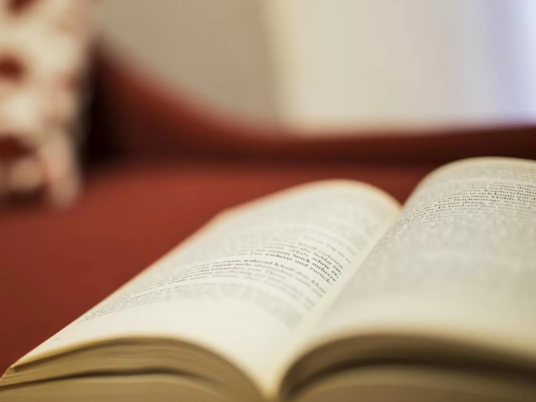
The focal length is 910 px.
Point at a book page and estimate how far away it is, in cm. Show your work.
Pixel: (244, 278)
Opposite edges: (17, 363), (398, 206)
Apparent span = √((398 - 17)² + (363 - 206)²) = 412 px
Physical span ≈ 18.0 cm
Distance = focal length × physical span / apparent span = 910 × 18.0 / 412 = 39.8 cm
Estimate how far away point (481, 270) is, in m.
0.337
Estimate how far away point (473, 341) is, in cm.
30.4
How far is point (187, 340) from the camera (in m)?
0.341
